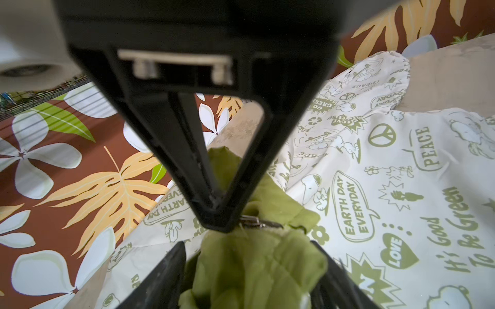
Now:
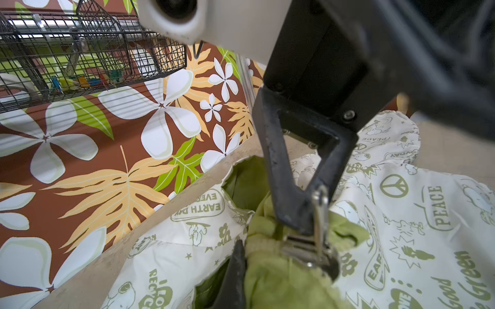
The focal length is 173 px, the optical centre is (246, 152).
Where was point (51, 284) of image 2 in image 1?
[74, 287]
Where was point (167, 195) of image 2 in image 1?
[165, 185]
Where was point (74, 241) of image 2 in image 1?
[84, 245]
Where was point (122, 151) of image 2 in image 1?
[108, 151]
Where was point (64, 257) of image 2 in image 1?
[79, 261]
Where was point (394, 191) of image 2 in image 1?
[381, 140]
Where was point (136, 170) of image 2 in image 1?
[128, 168]
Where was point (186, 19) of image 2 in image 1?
moved
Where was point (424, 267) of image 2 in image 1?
[414, 208]
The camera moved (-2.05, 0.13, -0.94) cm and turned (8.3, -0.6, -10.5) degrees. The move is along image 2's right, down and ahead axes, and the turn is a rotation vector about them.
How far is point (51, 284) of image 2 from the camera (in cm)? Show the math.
Match in image 1: (74, 287)
Lens distortion: small, but non-square pixels can throw off triangulation
Depth by eye: about 32.7 cm
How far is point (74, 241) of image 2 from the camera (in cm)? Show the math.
Match in image 1: (84, 245)
Lens distortion: small, but non-square pixels can throw off triangulation
Depth by eye: about 35.0 cm
